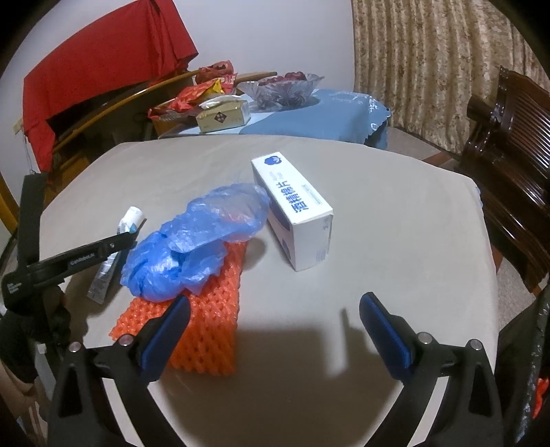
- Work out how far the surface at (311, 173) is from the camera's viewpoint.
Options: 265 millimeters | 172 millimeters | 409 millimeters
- 265 millimeters
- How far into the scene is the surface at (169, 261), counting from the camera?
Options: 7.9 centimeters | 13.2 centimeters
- 13.2 centimeters
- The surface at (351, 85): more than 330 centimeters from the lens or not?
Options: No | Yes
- No
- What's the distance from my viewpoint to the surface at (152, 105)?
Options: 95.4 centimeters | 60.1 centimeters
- 95.4 centimeters
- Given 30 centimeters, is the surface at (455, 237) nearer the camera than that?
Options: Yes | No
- Yes
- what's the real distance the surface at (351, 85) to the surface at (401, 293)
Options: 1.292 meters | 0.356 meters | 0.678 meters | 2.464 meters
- 2.464 meters
